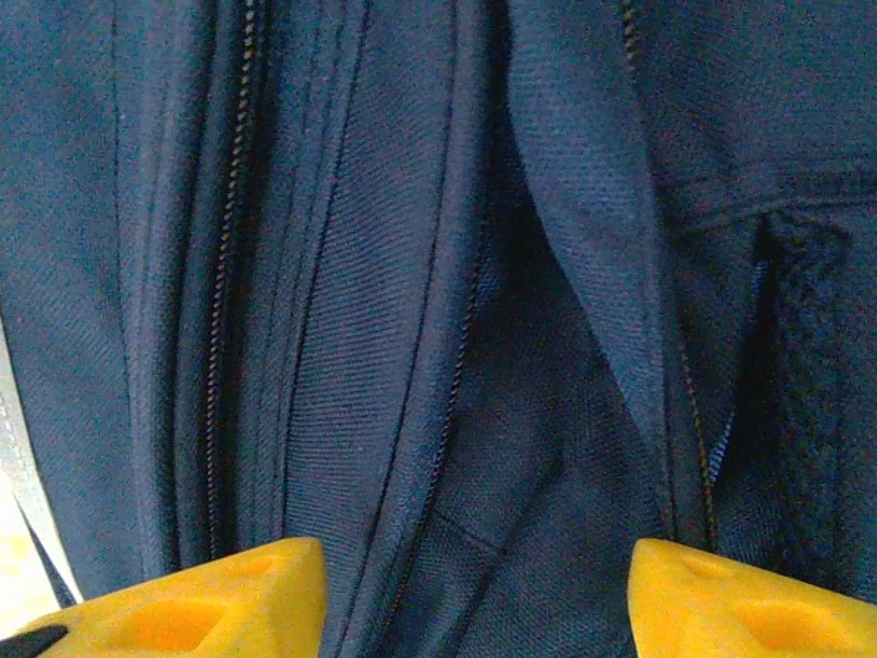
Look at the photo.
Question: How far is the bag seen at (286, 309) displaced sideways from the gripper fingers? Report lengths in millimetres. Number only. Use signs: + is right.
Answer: -34

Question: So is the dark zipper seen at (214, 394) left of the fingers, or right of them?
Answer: left

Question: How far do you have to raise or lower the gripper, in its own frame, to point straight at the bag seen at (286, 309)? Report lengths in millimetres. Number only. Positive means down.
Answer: -34

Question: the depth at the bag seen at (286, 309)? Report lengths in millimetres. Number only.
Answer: 102

